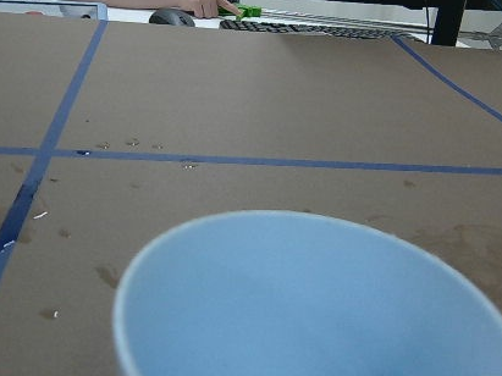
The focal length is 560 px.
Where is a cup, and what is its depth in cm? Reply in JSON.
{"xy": [249, 311], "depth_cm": 16.9}
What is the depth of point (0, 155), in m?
0.368
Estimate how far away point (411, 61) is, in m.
0.700
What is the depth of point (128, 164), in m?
0.375
